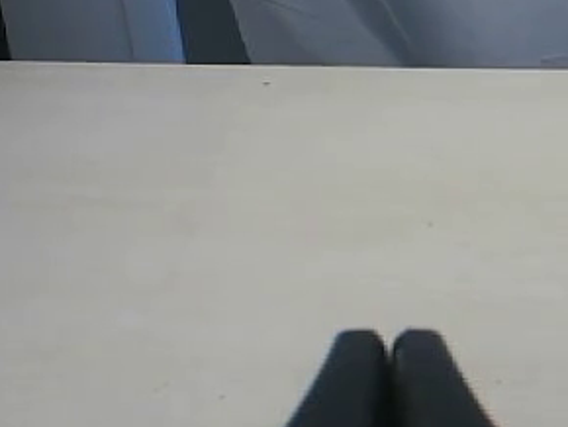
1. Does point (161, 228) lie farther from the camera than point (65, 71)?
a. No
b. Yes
a
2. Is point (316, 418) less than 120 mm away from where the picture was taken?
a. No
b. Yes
b
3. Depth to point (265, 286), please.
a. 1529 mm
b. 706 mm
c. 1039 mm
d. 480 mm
d
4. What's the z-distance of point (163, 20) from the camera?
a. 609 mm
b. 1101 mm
b
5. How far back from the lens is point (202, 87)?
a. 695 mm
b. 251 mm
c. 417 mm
a
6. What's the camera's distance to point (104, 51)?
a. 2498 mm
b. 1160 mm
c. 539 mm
b
